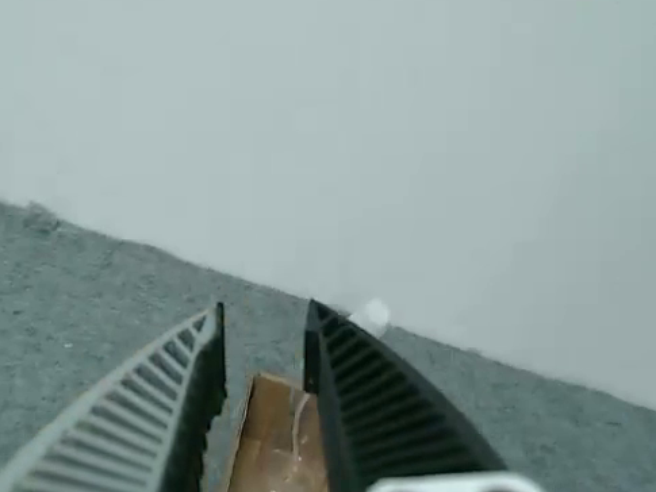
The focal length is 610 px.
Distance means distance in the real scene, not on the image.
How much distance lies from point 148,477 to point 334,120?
43.5cm

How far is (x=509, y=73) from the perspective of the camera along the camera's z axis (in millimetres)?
464

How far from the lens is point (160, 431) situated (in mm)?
91

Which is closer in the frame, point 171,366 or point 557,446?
point 171,366

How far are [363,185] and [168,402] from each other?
1.431 feet

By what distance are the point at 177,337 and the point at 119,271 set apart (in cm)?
40.3

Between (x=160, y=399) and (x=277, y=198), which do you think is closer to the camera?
(x=160, y=399)

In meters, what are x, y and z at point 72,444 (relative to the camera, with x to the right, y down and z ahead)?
(-0.036, 0.028, 0.086)

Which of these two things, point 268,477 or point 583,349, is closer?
point 268,477

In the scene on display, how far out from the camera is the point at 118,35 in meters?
0.473

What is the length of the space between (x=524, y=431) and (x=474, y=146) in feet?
0.778

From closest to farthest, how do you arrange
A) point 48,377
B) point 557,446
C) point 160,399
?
point 160,399 → point 48,377 → point 557,446

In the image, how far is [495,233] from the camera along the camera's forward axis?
0.533 m

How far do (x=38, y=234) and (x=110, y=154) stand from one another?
0.306ft

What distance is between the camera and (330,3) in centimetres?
44.9

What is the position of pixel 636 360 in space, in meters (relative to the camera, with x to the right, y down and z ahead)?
(0.283, 0.104, 0.584)

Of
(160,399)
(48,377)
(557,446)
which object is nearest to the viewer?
(160,399)

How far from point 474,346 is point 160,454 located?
21.26 inches

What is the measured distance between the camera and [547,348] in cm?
58.7

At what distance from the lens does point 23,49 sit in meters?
0.485

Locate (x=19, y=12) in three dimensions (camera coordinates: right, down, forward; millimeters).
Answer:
(-247, -187, 470)

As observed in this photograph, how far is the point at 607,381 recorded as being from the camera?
23.62 inches

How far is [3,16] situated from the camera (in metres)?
0.473
